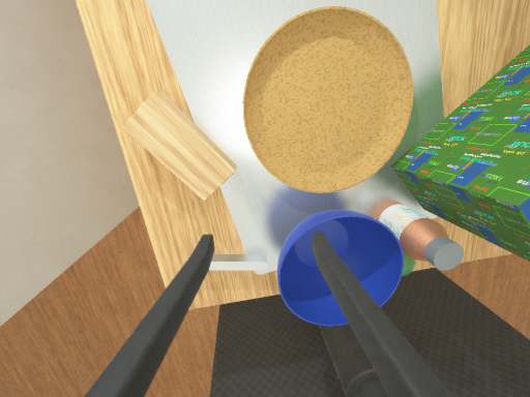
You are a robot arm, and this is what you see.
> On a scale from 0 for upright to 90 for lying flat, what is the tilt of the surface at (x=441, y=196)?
0°
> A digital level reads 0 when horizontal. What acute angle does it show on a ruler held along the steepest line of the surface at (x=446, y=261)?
0°
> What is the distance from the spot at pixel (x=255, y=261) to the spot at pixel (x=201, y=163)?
14.1 cm
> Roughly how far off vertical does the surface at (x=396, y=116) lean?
60°
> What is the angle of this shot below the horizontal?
71°
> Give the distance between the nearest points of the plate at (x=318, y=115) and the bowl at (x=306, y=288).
2.2 cm
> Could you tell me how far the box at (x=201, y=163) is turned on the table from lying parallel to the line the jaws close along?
48°
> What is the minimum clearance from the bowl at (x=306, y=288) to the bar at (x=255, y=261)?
2.3 cm
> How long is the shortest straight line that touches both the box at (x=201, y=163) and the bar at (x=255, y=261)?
8.4 cm
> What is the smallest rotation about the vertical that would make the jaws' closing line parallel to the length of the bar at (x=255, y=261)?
5°
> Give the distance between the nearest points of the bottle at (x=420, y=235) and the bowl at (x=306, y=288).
0.6 cm
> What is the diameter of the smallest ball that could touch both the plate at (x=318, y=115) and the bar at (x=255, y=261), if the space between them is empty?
10.1 cm
